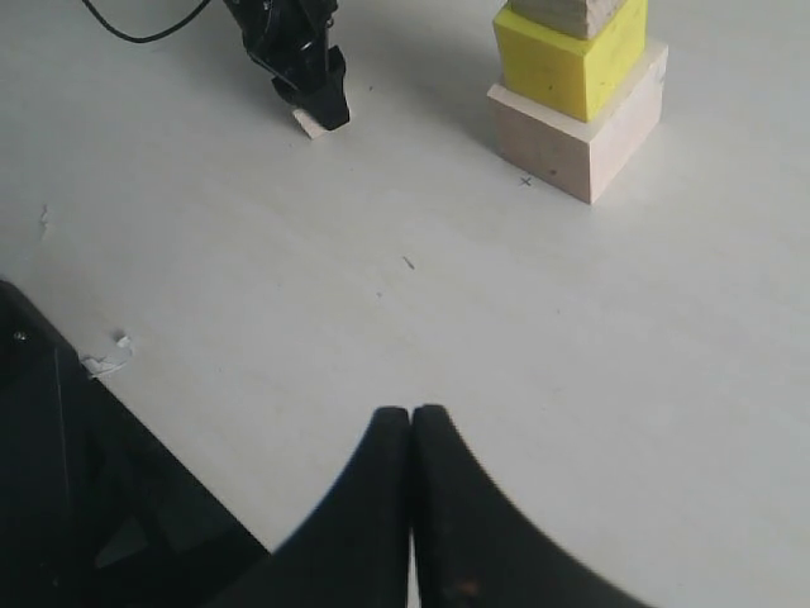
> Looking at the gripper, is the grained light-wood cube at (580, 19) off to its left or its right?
right
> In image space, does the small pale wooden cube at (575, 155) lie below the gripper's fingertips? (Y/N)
N
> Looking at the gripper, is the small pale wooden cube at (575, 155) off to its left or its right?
right
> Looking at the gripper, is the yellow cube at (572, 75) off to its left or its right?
right
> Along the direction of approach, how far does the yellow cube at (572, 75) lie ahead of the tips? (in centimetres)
26.5cm
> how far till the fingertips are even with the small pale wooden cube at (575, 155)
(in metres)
0.301m
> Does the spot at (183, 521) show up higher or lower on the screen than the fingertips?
lower
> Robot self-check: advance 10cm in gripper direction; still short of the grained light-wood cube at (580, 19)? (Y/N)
Y
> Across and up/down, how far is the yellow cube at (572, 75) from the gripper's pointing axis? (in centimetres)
right 9.6cm, up 5.9cm
